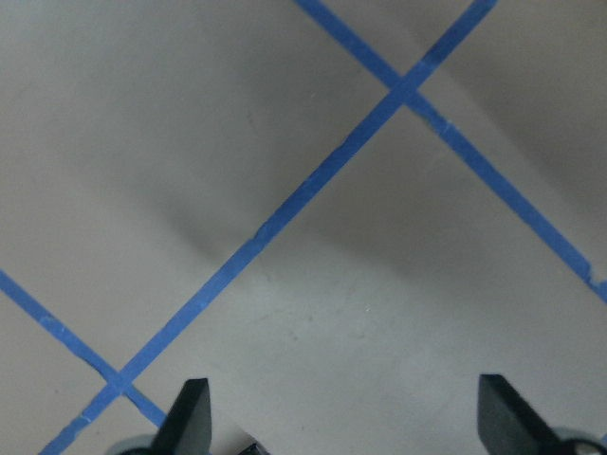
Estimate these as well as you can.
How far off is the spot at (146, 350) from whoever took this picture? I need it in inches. about 10.3 in
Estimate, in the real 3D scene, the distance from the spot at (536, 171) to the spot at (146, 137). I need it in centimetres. about 22.0 cm
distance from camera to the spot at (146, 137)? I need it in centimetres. about 24.8 cm
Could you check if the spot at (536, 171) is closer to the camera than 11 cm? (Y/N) N
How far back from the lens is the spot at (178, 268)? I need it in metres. about 0.256 m
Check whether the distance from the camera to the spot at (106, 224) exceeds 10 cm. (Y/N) Y
